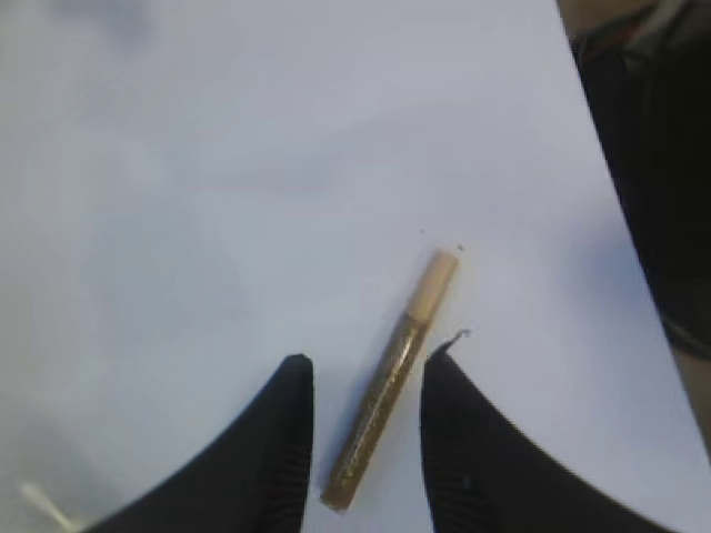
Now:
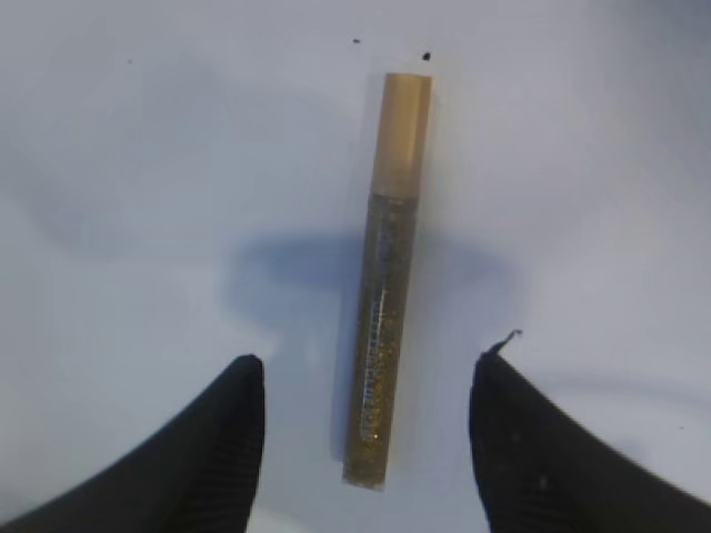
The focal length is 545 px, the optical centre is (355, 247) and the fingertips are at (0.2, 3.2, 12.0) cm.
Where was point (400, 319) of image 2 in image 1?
[394, 398]
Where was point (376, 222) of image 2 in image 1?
[400, 331]
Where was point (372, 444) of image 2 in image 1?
[349, 477]
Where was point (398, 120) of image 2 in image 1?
[433, 276]
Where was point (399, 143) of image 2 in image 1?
[430, 289]
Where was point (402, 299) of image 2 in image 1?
[400, 385]
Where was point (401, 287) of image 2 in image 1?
[402, 376]
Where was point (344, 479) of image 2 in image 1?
[320, 499]
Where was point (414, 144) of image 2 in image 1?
[438, 293]
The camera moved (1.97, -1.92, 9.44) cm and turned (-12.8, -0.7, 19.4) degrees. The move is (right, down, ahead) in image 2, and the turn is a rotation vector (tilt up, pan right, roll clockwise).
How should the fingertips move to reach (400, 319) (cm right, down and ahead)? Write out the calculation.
Match in image 1: (394, 398)
Lens distortion: small
Corrected for the turn = (394, 398) rotated by (12.8, 0.7, -19.4) degrees = (426, 253)
Disparity in y = 253 - 319 = -66 px
Pixels from centre = 253 - 247 = 6 px
Depth = (focal length · move down - pixels from centre · move ahead) / disparity = (545 · (-1.92) - 6 · 9.44) / (-66) = (-1046.4 - 56.64) / (-66) = -1103.04 / (-66) = 16.7 cm
Right of the camera = (x - centre x) · depth / focal length = (400 - 355) · 16.7 / 545 = 1.4 cm
Down from the camera = (y - centre y) · depth / focal length = (319 - 247) · 16.7 / 545 = 2.2 cm
Offset = (right, down, depth) - fingertips = (1.4, 2.2, 16.7) - (0.2, 3.2, 12.0) = (1.2, -1.0, 4.7) cm
Is that point where the fingertips would close? no
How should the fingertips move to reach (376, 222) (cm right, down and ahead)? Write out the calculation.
Match in image 1: (400, 331)
Lens distortion: small
Corrected for the turn = (400, 331) rotated by (12.8, 0.7, -19.4) degrees = (411, 190)
Disparity in x = 411 - 376 = 35 px
Pixels from centre = 411 - 355 = 56 px
Depth = (focal length · move right - pixels from centre · move ahead) / disparity = (545 · 1.97 - 56 · 9.44) / 35 = (1073.65 - 528.64) / 35 = 545.01 / 35 = 15.6 cm
Right of the camera = (x - centre x) · depth / focal length = (376 - 355) · 15.6 / 545 = 0.6 cm
Down from the camera = (y - centre y) · depth / focal length = (222 - 247) · 15.6 / 545 = -0.7 cm
Offset = (right, down, depth) - fingertips = (0.6, -0.7, 15.6) - (0.2, 3.2, 12.0) = (0.4, -3.9, 3.6) cm
Is that point where the fingertips would close? no
